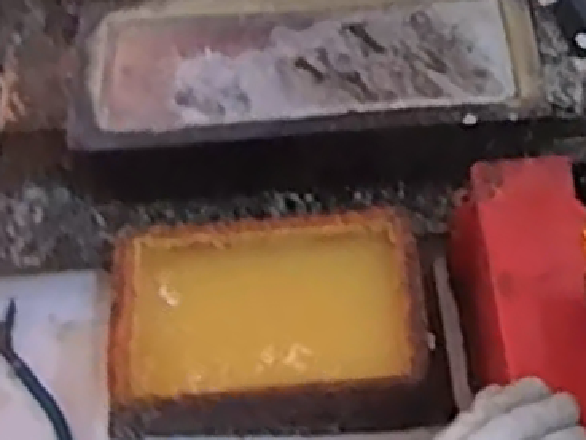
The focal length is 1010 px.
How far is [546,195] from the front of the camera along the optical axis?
0.637 m

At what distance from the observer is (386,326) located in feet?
2.303

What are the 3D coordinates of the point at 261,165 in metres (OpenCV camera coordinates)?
(-0.023, -0.042, 0.787)

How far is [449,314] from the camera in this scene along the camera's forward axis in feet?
2.326

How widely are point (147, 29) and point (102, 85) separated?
57 millimetres

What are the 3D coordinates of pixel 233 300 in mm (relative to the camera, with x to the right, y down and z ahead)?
(-41, 56, 715)

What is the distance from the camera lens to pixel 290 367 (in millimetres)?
714

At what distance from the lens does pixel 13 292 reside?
0.751 m

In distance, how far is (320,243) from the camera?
70.7cm

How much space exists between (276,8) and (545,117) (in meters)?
0.225

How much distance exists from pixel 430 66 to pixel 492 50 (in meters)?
0.049

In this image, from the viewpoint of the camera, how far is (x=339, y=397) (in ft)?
2.146

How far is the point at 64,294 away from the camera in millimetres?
758

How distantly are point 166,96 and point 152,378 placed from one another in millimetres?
202

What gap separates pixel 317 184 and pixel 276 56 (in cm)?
10.2

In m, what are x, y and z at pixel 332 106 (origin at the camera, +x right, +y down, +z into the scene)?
(0.028, -0.082, 0.729)

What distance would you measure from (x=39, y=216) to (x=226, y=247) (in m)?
0.169

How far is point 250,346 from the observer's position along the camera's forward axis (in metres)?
0.717
